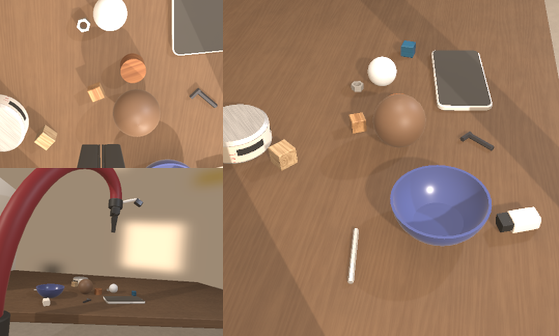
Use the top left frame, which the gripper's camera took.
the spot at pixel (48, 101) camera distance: 0.486 m
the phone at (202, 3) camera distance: 0.424 m
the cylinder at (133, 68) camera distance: 0.441 m
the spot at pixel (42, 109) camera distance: 0.492 m
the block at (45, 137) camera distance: 0.484 m
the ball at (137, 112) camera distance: 0.424 m
